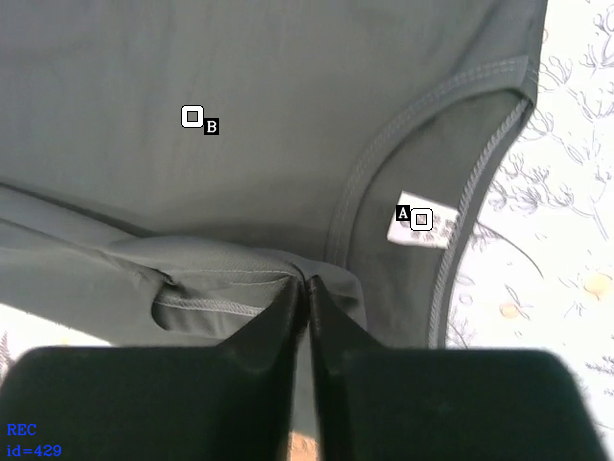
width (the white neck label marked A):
31 mm
